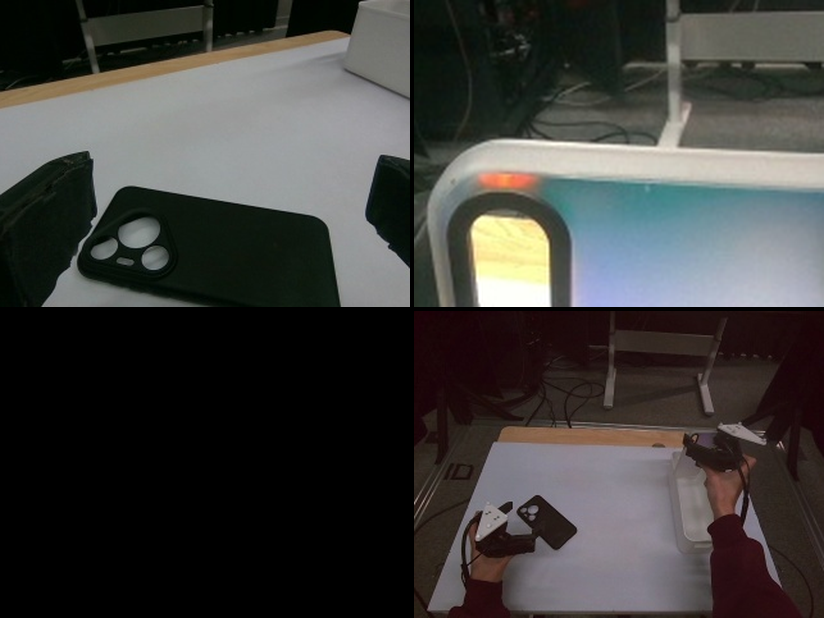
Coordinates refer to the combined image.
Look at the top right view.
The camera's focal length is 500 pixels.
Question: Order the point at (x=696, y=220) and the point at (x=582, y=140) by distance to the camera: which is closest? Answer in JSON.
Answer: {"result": "point at (x=696, y=220)"}

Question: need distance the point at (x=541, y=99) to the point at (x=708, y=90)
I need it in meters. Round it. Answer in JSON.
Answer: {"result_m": 0.7}

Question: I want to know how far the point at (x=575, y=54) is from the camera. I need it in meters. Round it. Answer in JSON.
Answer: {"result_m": 2.0}

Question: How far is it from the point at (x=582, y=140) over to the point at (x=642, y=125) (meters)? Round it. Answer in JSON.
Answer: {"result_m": 0.2}

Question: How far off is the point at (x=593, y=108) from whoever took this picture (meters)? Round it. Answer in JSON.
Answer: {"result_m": 2.0}

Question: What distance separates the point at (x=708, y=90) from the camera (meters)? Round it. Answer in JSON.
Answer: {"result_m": 2.0}

